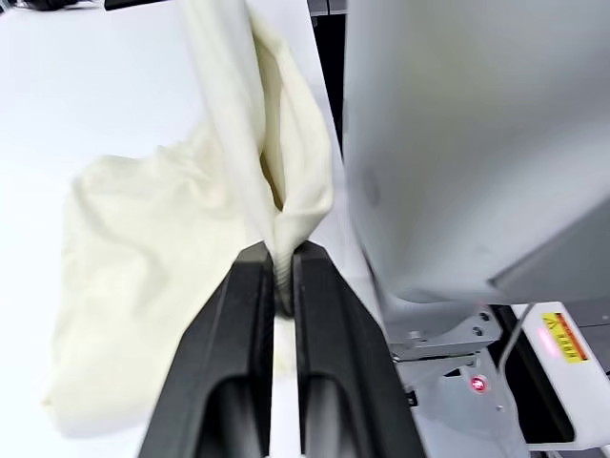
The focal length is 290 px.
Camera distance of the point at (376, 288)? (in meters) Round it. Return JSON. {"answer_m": 0.22}
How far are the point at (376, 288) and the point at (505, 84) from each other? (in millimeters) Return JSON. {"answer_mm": 166}
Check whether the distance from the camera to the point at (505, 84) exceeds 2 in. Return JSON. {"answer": true}
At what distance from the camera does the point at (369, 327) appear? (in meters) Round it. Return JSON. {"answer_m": 0.06}
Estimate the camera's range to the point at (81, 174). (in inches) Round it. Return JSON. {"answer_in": 12}
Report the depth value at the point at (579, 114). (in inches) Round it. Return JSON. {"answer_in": 3}
